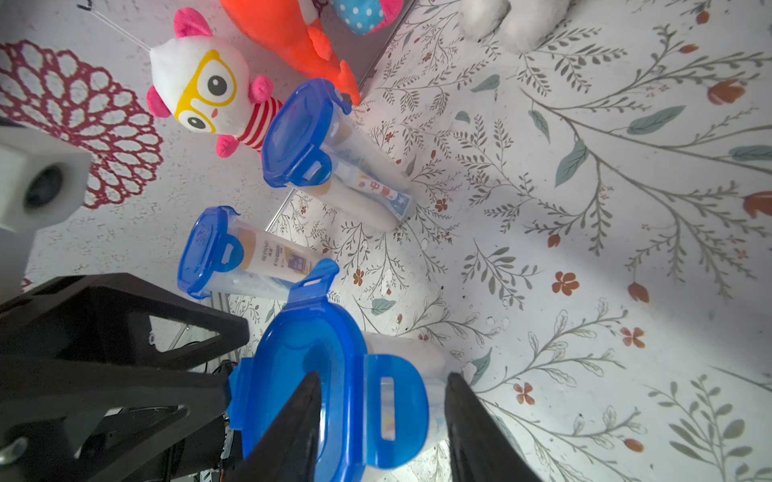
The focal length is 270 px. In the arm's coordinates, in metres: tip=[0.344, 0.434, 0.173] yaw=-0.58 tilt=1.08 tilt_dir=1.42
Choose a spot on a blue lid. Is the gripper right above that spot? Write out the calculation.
Blue lid: pixel (296, 161)
Where the gripper would land: (506, 386)
Error right in the image: about -0.080 m
Error up in the image: about 0.137 m
Image right, in the arm's axes = (cos(yaw), sin(yaw)) = (cos(-0.58), sin(-0.58)) = (0.836, -0.548)
Image up, in the arm's axes = (-sin(yaw), cos(yaw)) = (0.548, 0.836)
Move = error right * image right + error up * image up = -0.080 * (0.836, -0.548) + 0.137 * (0.548, 0.836) = (0.008, 0.158) m
Target = tip + move = (0.344, 0.434) + (0.008, 0.158) = (0.352, 0.592) m
Length of the move = sqrt(0.008^2 + 0.158^2) = 0.158 m
Lined up (within 0.02 m)? 0.158 >= 0.02, so no
